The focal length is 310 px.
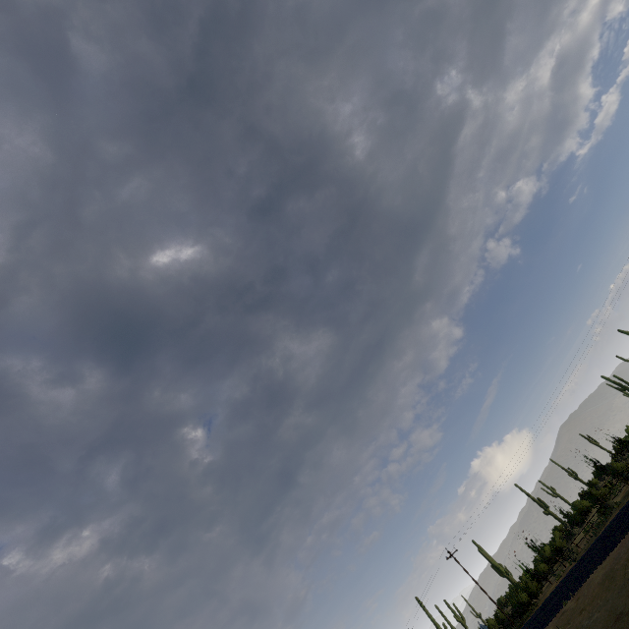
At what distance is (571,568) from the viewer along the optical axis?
26.3 meters

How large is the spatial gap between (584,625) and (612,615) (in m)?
3.24

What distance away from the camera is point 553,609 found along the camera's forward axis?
21.6 m

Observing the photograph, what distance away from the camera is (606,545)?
19859 mm

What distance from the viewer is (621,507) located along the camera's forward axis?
24.6 meters

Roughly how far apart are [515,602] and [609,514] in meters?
16.1

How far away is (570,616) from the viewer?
57.0ft

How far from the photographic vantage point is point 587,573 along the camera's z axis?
19.8 m

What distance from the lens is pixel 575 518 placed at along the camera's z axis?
39812 millimetres

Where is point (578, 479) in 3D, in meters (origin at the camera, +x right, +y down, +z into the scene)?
(58.26, 36.35, 69.44)

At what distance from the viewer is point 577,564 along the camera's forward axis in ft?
82.2

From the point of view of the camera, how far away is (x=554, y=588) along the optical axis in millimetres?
27938

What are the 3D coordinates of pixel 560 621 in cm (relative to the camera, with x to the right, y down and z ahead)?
(1437, 1793, 1836)

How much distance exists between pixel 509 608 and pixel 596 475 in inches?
1308

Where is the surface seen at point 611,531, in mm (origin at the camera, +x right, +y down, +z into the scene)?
(20369, 14847, 21547)
